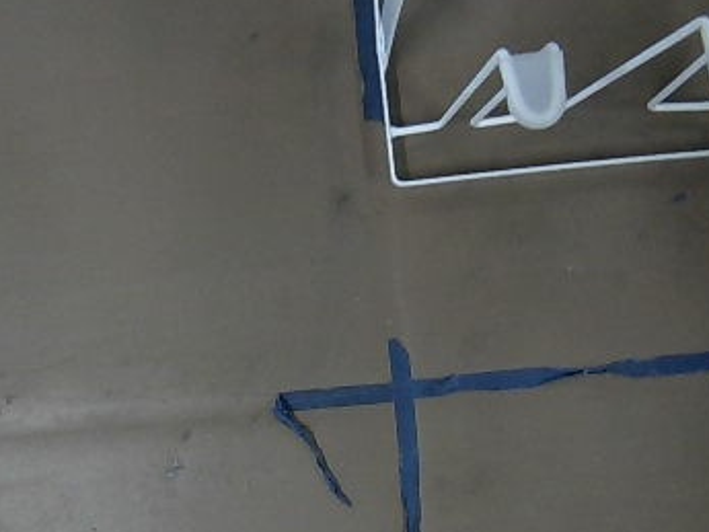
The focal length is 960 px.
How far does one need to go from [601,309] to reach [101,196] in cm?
25.3

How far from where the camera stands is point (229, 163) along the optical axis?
0.474 meters

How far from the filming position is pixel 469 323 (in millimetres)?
476

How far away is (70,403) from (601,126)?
0.972 feet

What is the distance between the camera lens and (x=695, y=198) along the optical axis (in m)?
0.478

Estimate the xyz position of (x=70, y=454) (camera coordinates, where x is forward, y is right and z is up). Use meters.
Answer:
(0.473, -0.143, -0.095)

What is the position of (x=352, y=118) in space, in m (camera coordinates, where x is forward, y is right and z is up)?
(0.475, -0.001, 0.073)

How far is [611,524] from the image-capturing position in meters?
0.476

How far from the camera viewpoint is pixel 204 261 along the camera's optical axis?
47.4 centimetres

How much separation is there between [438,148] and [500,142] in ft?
0.099

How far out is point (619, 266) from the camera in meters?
0.477

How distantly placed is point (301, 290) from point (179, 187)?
0.079m

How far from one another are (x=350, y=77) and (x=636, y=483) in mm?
246

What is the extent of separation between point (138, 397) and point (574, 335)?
0.719 feet

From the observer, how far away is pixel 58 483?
472mm

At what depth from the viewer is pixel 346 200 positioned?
0.475 m

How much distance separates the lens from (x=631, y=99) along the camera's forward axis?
1.563 feet

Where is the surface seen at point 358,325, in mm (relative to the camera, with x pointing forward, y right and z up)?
(475, 2, -30)
